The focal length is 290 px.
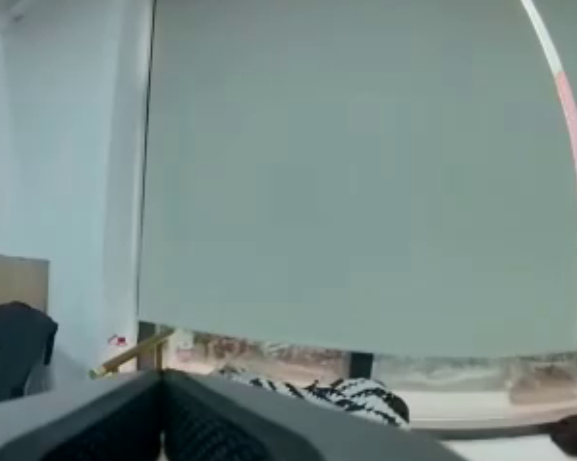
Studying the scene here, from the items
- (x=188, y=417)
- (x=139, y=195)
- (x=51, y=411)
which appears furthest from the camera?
(x=139, y=195)

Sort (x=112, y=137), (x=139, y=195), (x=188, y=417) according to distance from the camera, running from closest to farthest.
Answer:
(x=188, y=417), (x=112, y=137), (x=139, y=195)

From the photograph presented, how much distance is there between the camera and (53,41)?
1.032 m

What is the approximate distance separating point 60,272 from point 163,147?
707 mm

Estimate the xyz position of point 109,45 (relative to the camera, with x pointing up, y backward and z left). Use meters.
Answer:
(0.845, -0.967, 0.718)

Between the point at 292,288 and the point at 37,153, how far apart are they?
4.292ft

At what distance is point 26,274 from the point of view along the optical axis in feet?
3.110

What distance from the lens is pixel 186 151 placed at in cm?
110.2

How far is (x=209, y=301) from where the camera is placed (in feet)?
3.458

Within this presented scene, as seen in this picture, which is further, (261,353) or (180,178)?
(261,353)

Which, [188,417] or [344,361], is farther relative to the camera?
[344,361]

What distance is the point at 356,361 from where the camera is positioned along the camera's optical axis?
101.9cm

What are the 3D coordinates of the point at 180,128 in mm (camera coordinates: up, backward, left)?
(435, -1109, 426)

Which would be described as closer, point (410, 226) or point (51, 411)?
point (51, 411)

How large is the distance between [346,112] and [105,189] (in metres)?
0.928

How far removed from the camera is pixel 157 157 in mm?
1118

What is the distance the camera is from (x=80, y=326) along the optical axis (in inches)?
35.42

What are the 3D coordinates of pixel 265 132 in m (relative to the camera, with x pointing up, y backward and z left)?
(0.364, -1.063, 0.072)

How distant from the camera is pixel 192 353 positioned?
4.629ft

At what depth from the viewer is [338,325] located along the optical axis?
0.999 metres

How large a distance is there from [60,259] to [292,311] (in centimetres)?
95.5

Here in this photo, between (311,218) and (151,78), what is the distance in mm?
964

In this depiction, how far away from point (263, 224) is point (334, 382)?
0.556 metres
